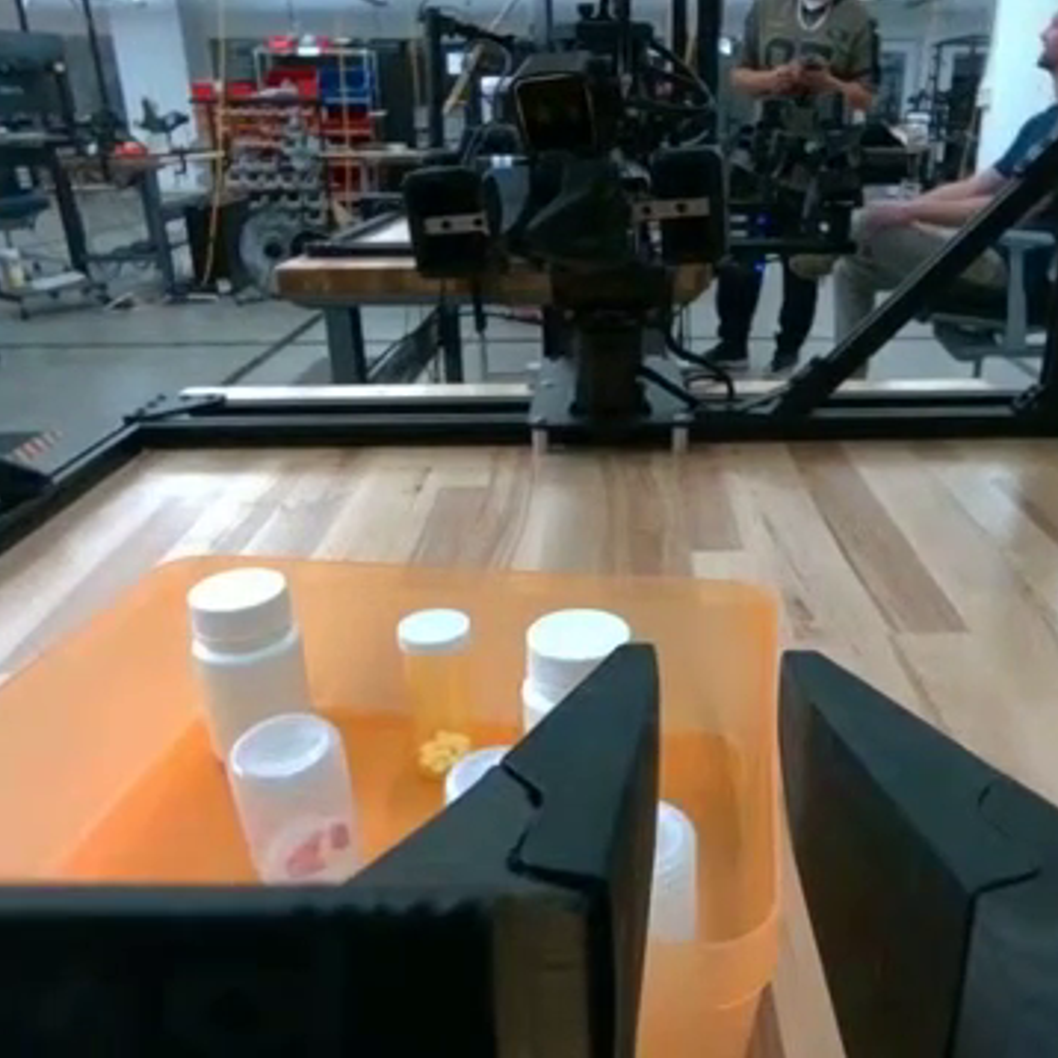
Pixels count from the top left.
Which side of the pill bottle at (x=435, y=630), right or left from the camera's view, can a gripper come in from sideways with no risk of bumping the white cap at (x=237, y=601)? right
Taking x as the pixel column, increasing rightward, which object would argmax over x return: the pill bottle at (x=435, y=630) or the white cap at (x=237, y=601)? the pill bottle
